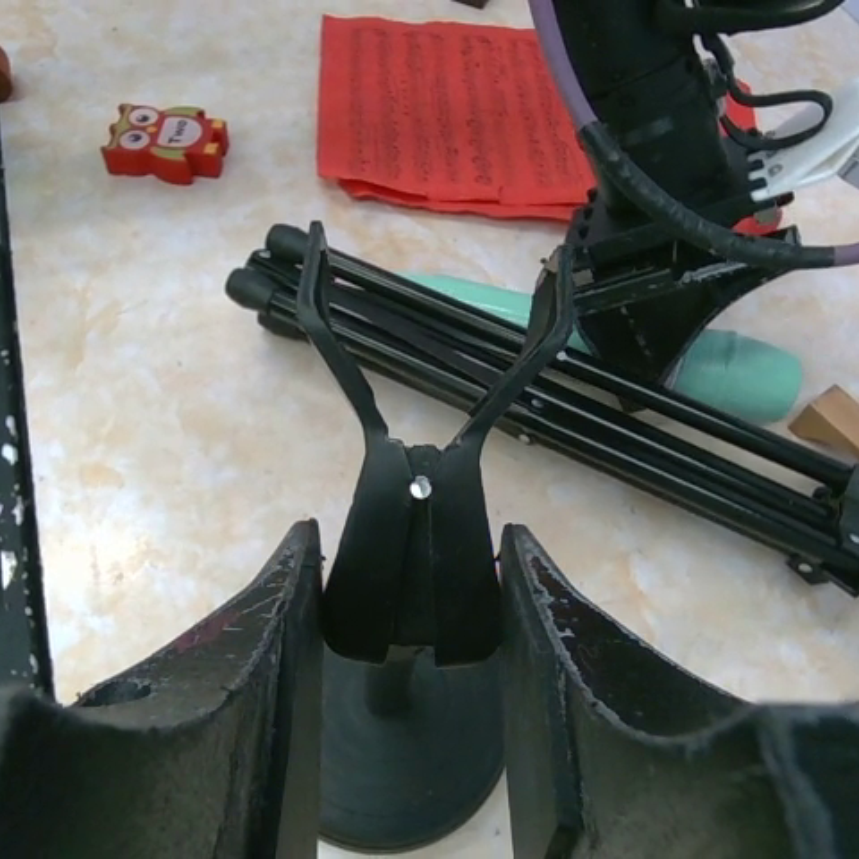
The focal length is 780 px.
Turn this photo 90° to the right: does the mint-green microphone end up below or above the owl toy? below
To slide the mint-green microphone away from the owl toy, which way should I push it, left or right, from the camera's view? right
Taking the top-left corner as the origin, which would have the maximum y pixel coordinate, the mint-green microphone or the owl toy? the mint-green microphone
